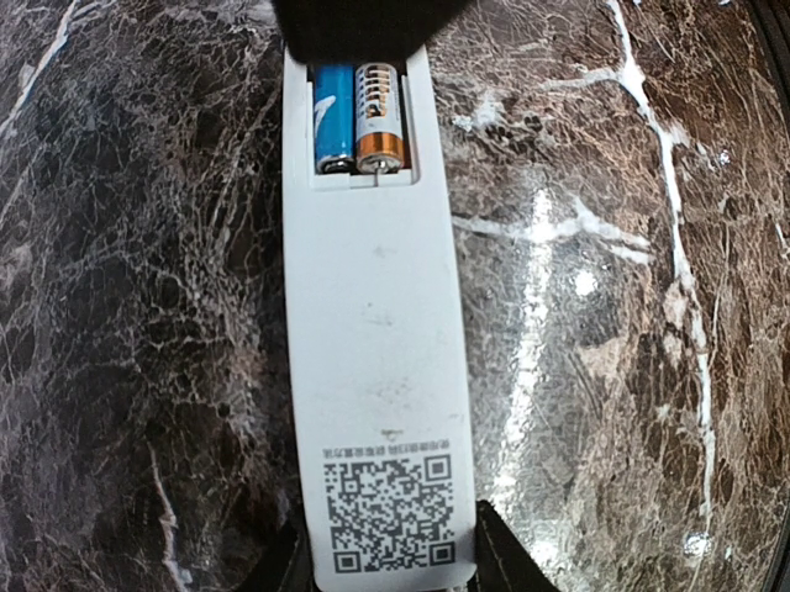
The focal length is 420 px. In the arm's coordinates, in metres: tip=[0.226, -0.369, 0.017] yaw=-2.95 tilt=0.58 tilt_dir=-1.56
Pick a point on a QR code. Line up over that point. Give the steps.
QR code: pixel (390, 506)
Spot straight below the gripper: (394, 522)
Offset right in the picture ≈ -0.003 m
Offset up in the picture ≈ 0.011 m
Picture right, in the arm's axes = (cos(yaw), sin(yaw)) = (cos(-2.95), sin(-2.95)) = (-0.982, -0.190)
Picture up, in the arm's axes = (-sin(yaw), cos(yaw)) = (0.190, -0.982)
Move = offset right × picture right + offset up × picture up = -0.003 × (-0.982, -0.190) + 0.011 × (0.190, -0.982) = (0.005, -0.010) m
Goal = tip + move = (0.226, -0.369) + (0.005, -0.010) = (0.231, -0.379) m
Distance to move = √(0.005² + (-0.010)²) = 0.011 m
Already lined up (within 0.02 m)? 0.011 < 0.02, so yes
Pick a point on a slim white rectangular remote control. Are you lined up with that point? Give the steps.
Slim white rectangular remote control: pixel (372, 268)
Spot straight below the gripper: (394, 522)
Offset right in the picture ≈ -0.006 m
Offset up in the picture ≈ 0.058 m
Picture right, in the arm's axes = (cos(yaw), sin(yaw)) = (cos(-2.95), sin(-2.95)) = (-0.982, -0.190)
Picture up, in the arm's axes = (-sin(yaw), cos(yaw)) = (0.190, -0.982)
Move = offset right × picture right + offset up × picture up = -0.006 × (-0.982, -0.190) + 0.058 × (0.190, -0.982) = (0.017, -0.056) m
Goal = tip + move = (0.226, -0.369) + (0.017, -0.056) = (0.243, -0.425) m
Distance to move = √(0.017² + (-0.056)²) = 0.059 m
Lined up (within 0.02 m)? 0.059 ≥ 0.02, so no
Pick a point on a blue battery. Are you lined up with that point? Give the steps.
Blue battery: pixel (333, 107)
Spot straight below the gripper: (394, 522)
Offset right in the picture ≈ -0.015 m
Offset up in the picture ≈ 0.096 m
Picture right, in the arm's axes = (cos(yaw), sin(yaw)) = (cos(-2.95), sin(-2.95)) = (-0.982, -0.190)
Picture up, in the arm's axes = (-sin(yaw), cos(yaw)) = (0.190, -0.982)
Move = offset right × picture right + offset up × picture up = -0.015 × (-0.982, -0.190) + 0.096 × (0.190, -0.982) = (0.033, -0.091) m
Goal = tip + move = (0.226, -0.369) + (0.033, -0.091) = (0.259, -0.460) m
Distance to move = √(0.033² + (-0.091)²) = 0.097 m
Lined up (within 0.02 m)? 0.097 ≥ 0.02, so no
